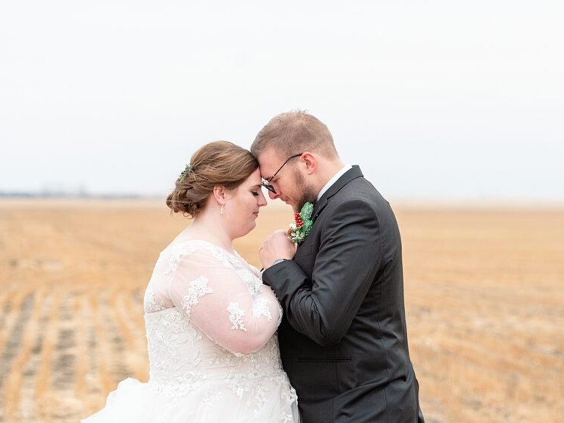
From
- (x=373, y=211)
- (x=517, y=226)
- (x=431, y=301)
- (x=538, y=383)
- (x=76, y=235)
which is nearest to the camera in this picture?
(x=373, y=211)

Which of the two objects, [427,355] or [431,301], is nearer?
[427,355]

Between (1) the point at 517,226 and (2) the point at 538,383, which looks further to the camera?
(1) the point at 517,226

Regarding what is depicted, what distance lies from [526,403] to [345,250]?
8473mm

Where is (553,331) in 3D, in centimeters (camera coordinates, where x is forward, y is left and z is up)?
(1676, -528, -233)

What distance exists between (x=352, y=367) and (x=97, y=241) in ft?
131

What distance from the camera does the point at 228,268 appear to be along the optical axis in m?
3.91

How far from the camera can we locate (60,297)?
2118cm

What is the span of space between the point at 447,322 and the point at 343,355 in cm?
1433

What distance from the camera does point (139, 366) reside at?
13089 millimetres

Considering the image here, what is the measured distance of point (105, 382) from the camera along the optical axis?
12.2m

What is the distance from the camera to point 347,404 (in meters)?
3.83

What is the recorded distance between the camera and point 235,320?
12.3 ft

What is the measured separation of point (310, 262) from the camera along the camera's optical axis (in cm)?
393

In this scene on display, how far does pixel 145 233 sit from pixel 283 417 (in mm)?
48705

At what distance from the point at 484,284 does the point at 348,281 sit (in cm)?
2207

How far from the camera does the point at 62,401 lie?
11.1 meters

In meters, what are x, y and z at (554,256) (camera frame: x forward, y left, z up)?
(35.78, -11.36, -1.86)

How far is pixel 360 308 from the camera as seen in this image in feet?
12.6

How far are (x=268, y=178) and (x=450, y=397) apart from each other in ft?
27.3

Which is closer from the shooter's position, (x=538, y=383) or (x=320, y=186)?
(x=320, y=186)

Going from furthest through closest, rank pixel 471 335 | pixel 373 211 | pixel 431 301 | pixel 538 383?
pixel 431 301 > pixel 471 335 > pixel 538 383 > pixel 373 211

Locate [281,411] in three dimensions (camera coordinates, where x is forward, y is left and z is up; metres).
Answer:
(4.02, 0.00, -0.92)
